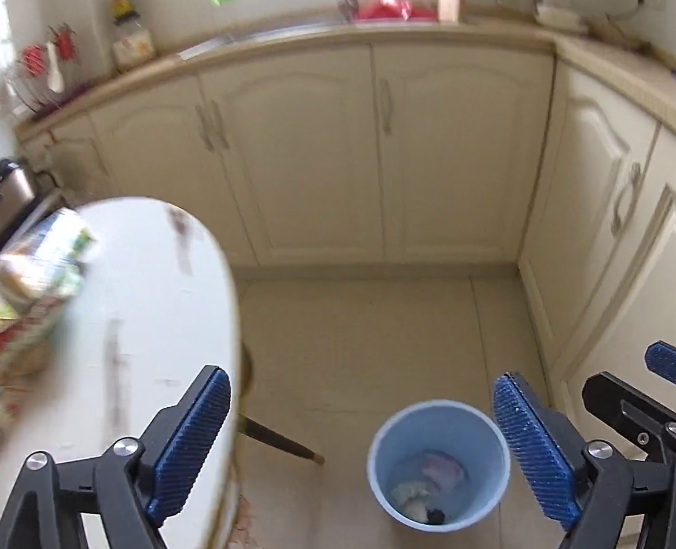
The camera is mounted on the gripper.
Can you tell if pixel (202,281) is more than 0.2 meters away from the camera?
yes

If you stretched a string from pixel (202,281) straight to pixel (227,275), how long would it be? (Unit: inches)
0.7 inches

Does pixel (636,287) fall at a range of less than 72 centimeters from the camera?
yes

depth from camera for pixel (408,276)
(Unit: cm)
109.9 centimeters

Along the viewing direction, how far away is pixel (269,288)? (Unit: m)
1.185 meters

